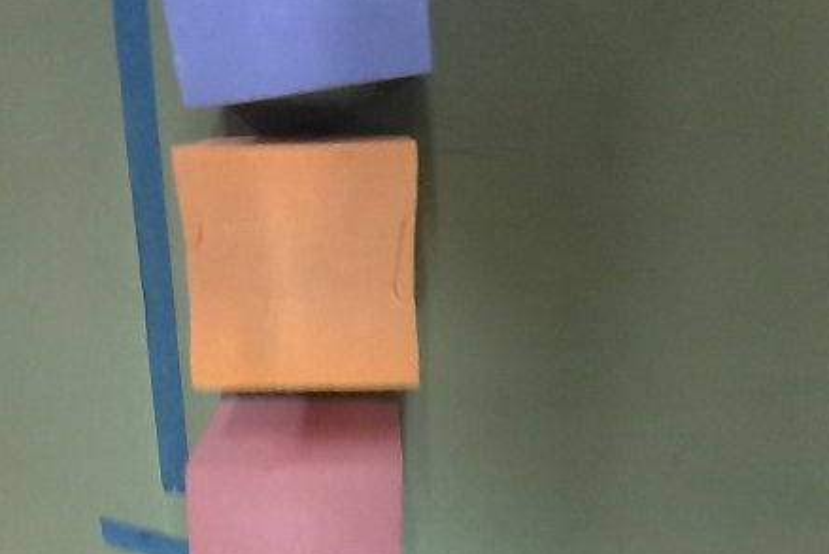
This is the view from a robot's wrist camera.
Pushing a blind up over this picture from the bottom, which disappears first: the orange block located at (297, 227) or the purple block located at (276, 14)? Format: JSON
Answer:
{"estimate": "the orange block"}
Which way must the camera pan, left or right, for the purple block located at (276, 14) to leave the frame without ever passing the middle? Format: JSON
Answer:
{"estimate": "right"}
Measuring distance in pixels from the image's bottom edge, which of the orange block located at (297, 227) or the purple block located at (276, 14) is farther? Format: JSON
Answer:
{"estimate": "the purple block"}
